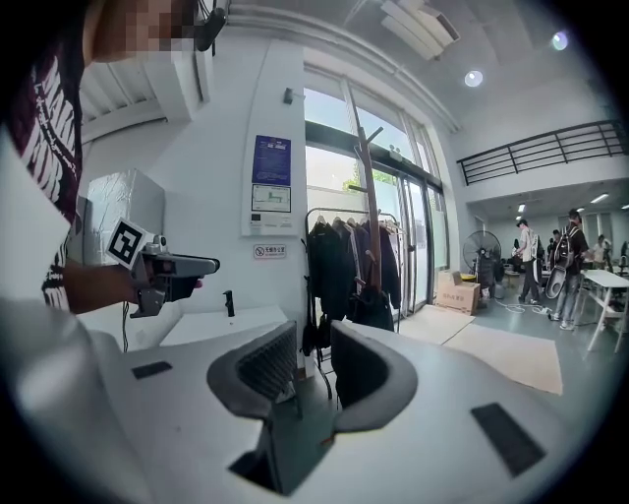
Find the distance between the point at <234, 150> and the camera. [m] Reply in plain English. Looks like 0.954 m.
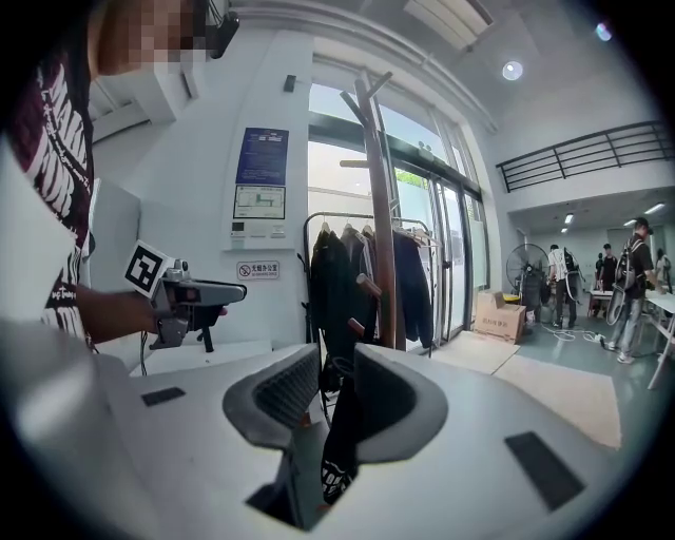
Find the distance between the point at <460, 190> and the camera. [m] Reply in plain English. Looks like 2.121 m.
